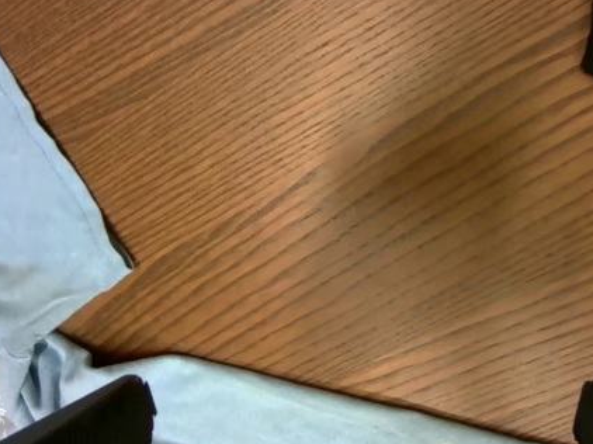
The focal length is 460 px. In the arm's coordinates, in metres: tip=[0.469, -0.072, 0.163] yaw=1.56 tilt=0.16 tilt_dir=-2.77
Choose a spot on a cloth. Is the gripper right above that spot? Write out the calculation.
Cloth: pixel (20, 257)
Going straight down, the gripper lands at: (383, 213)
Gap right in the image ~ -0.227 m
Gap up in the image ~ -0.034 m
Image right, in the arm's axes = (cos(yaw), sin(yaw)) = (cos(1.56), sin(1.56)) = (0.011, 1.000)
Image up, in the arm's axes = (-sin(yaw), cos(yaw)) = (-1.000, 0.011)
Move = gap right * image right + gap up * image up = -0.227 * (0.011, 1.000) + (-0.034) * (-1.000, 0.011) = (0.032, -0.227) m
Goal = tip + move = (0.469, -0.072) + (0.032, -0.227) = (0.501, -0.299) m
Length of the move = sqrt(0.032**2 + (-0.227)**2) = 0.229 m
Lined up (within 0.02 m)? 0.229 >= 0.02, so no
